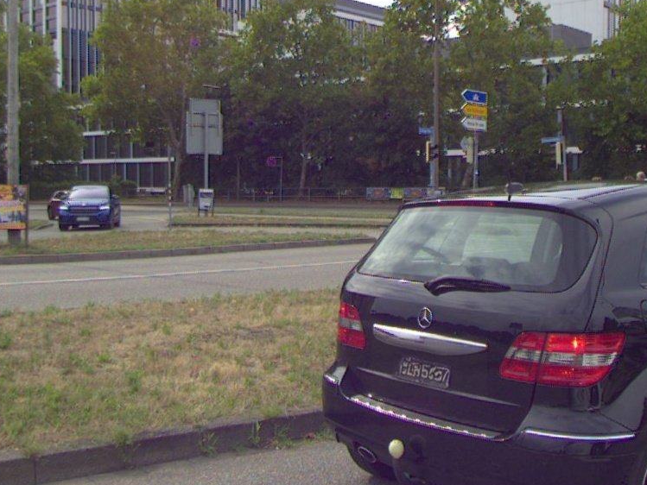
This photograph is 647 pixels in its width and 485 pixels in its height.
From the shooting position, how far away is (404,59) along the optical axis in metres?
47.1

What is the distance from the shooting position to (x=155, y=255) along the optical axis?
627 inches

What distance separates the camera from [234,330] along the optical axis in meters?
7.44

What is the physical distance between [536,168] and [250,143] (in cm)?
1967

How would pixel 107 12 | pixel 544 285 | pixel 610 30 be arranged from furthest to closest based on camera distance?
pixel 107 12, pixel 610 30, pixel 544 285

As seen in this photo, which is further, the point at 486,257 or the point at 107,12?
the point at 107,12

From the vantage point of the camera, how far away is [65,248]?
16348 mm

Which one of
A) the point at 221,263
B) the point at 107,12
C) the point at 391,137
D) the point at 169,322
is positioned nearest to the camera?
the point at 169,322

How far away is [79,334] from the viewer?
6808 millimetres

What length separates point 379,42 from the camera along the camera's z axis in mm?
51807

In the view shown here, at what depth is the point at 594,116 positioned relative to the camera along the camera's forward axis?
4401cm

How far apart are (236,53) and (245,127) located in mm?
5366

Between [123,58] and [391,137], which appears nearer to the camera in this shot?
[391,137]

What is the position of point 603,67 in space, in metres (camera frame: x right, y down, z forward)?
(15.55, -9.37, 47.20)

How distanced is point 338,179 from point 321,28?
31.5 ft

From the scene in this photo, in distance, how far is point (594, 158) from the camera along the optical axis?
46.8m

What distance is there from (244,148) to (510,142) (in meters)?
18.8

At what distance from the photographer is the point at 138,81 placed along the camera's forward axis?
61.9 m

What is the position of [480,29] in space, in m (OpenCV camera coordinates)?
(8.56, -11.16, 46.03)

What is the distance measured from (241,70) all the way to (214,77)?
24.9 feet

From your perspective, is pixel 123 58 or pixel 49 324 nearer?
pixel 49 324

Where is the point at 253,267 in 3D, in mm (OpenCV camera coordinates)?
(-1095, 381, 13308)

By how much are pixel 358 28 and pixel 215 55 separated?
13987 millimetres
